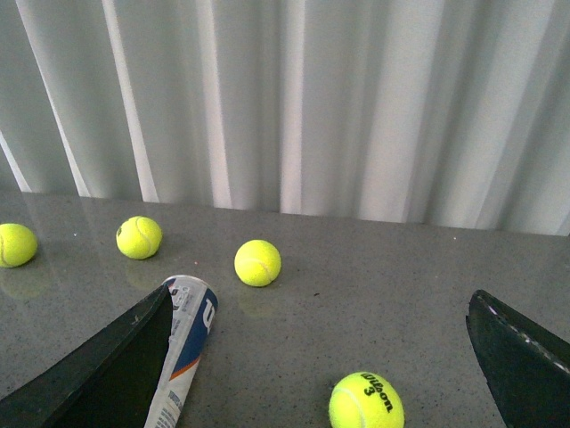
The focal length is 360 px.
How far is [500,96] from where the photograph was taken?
1.843 feet

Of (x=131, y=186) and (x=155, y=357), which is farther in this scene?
(x=131, y=186)

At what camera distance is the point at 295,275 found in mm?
557

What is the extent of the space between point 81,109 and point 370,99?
0.538m

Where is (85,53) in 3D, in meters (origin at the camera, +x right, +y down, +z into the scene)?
(-0.358, -0.295, 0.628)

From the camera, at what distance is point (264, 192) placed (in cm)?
74.0

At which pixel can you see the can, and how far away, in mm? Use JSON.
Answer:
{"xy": [185, 342], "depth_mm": 366}

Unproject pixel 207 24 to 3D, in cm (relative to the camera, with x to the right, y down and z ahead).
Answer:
(-12.4, -30.6, 55.6)

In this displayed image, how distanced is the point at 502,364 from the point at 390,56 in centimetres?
56.7

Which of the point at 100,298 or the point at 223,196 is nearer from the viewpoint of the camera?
the point at 100,298

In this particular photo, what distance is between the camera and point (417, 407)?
0.369 metres

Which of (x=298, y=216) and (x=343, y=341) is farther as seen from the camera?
(x=298, y=216)

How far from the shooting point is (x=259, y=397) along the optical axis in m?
0.379

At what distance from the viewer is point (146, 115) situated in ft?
2.138

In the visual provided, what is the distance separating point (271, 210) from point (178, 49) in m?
0.350

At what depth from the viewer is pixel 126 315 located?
0.277 ft

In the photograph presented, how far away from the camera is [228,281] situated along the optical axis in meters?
0.541

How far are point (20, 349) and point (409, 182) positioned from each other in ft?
2.099
